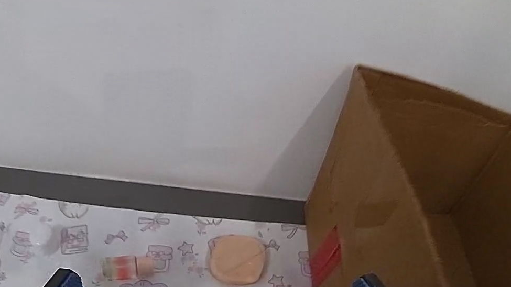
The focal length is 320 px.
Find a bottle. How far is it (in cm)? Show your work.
Position in the image: (127, 267)
Edge pixels: (102, 268), (158, 268)
Apparent size = 158 - 102 = 56 px
Real size: about 6.2 cm
Distance = focal length * real size / apparent size = 320 * 6.2 / 56 = 35.4 cm
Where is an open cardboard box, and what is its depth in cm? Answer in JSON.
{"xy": [449, 249], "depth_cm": 38.0}
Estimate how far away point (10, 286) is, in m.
0.324
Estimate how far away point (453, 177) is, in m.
0.371
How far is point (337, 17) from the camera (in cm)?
25.4
